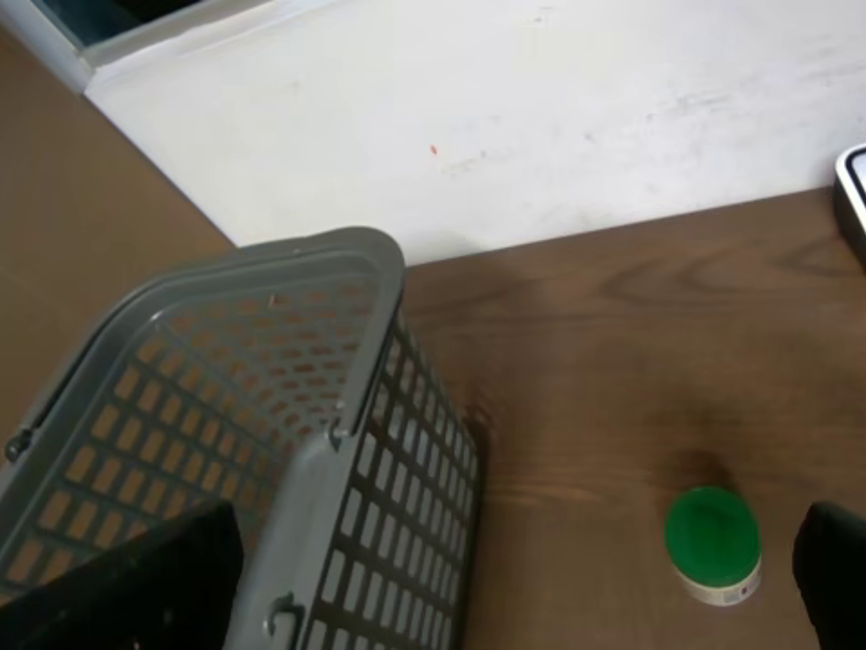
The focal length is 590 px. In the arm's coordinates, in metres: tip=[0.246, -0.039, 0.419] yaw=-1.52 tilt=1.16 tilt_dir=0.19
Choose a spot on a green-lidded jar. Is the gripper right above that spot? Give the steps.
Green-lidded jar: at (711, 524)
Where the gripper would land: below the picture
Error right in the picture ≈ 0.038 m
Error up in the picture ≈ 0.119 m
Picture right, in the arm's axes = (cos(yaw), sin(yaw)) = (cos(-1.52), sin(-1.52)) = (0.051, -0.999)
Picture up, in the arm's axes = (-sin(yaw), cos(yaw)) = (0.999, 0.051)
Move = error right × picture right + error up × picture up = 0.038 × (0.051, -0.999) + 0.119 × (0.999, 0.051) = (0.121, -0.032) m
Target = tip + move = (0.246, -0.039) + (0.121, -0.032) = (0.367, -0.071) m
Length of the move = √(0.121² + (-0.032)²) = 0.125 m
Lined up (within 0.02 m)? 0.125 ≥ 0.02, so no
